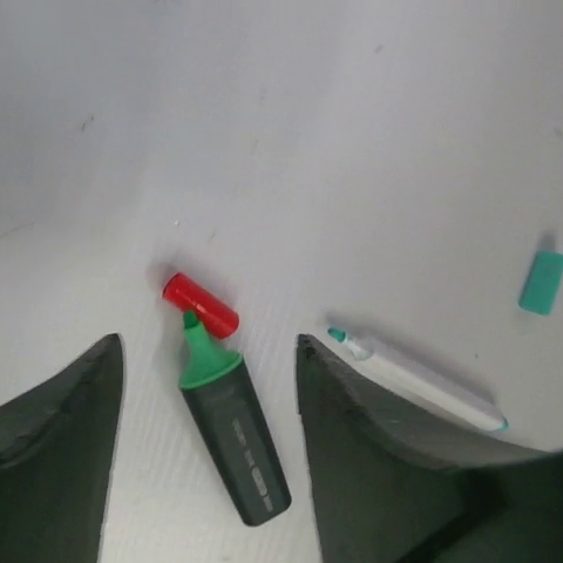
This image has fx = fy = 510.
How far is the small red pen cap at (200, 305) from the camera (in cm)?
19.9
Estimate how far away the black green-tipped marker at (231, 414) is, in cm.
19.9
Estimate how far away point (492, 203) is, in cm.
23.2
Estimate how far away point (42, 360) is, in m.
0.19
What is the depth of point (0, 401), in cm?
18.5
